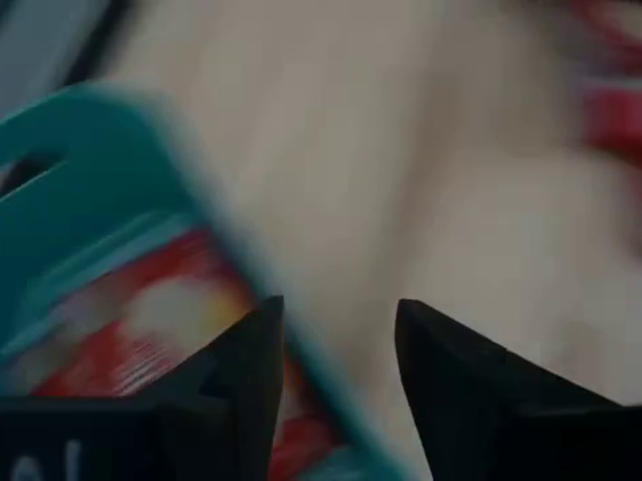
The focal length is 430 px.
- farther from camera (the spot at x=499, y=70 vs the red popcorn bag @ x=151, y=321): The spot at x=499, y=70.
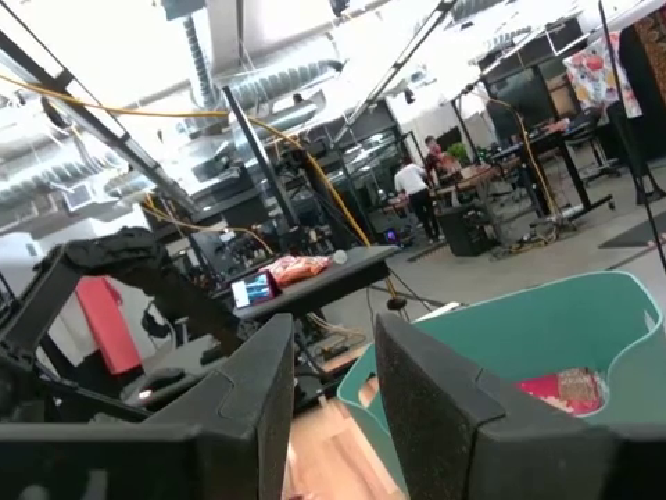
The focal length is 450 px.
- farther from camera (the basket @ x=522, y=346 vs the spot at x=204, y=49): The spot at x=204, y=49.
